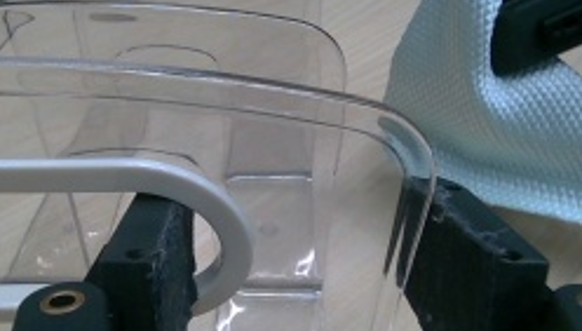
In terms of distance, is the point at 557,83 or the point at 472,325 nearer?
the point at 472,325

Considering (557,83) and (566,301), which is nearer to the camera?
(566,301)

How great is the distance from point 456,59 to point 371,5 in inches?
12.52

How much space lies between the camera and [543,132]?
8.35 inches

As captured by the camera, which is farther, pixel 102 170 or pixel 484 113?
pixel 484 113

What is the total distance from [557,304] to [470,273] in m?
0.01

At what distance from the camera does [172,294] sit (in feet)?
0.25

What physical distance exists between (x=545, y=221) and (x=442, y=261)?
8.73 inches

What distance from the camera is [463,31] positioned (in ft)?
0.67

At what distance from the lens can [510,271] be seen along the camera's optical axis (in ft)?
0.23

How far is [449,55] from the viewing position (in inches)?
8.34

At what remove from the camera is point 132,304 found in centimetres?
6.9

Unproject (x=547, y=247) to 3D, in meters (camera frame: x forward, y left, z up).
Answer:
(0.261, -0.127, -0.041)

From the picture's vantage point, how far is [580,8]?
0.20m

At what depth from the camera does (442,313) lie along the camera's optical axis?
8.4 cm

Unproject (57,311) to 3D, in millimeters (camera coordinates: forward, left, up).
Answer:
(62, 30, -19)

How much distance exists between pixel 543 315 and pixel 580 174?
0.555 ft

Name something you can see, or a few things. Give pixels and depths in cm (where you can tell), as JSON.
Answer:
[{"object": "pale blue textured cloth", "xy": [519, 118], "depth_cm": 21.1}, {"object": "clear plastic organizer", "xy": [109, 73]}]
